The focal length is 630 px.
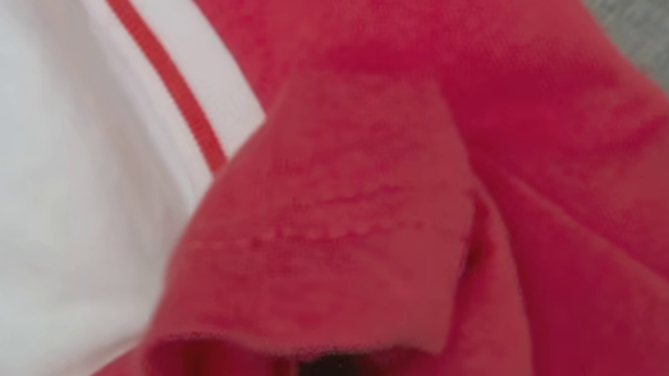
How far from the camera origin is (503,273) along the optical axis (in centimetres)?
8.0

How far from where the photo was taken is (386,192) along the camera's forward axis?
0.246 feet

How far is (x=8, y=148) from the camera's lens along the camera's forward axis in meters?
0.092

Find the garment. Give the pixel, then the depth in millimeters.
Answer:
[564,195], 86 millimeters

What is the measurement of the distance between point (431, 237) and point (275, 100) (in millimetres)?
29

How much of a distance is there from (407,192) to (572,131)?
0.080 feet

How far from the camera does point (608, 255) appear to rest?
3.24 inches

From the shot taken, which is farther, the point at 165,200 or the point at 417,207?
the point at 165,200

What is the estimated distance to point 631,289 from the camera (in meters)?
0.081

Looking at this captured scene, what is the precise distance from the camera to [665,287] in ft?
0.263

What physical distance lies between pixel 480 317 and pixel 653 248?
0.023m

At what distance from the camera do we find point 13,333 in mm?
95

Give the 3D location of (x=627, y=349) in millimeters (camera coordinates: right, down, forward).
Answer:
(34, 19, 79)

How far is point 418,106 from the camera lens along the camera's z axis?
0.273ft

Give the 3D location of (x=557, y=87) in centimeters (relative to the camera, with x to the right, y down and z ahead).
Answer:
(2.7, -1.2, 8.4)

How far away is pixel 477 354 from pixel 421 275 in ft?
0.039
